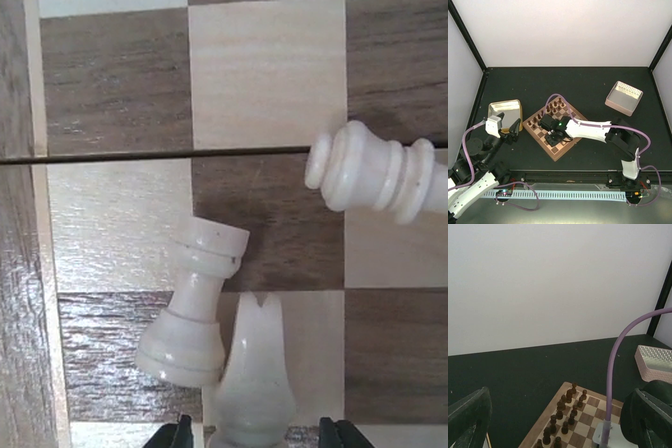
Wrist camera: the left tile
fingertips → the cream rook near (196,300) ... 0.03 metres
